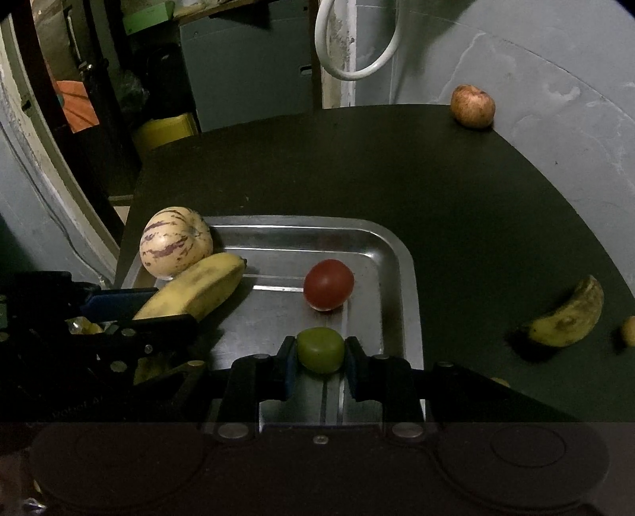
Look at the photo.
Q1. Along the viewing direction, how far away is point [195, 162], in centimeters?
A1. Around 29.6 cm.

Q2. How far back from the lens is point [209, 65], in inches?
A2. Approximately 28.6 in.

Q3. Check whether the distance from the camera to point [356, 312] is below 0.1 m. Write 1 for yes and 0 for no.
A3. 0

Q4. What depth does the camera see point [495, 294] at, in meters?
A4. Approximately 0.194 m.

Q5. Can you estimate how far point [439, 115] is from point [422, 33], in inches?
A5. They're about 8.9 in apart.

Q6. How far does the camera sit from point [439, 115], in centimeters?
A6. It's roughly 35.9 cm from the lens.

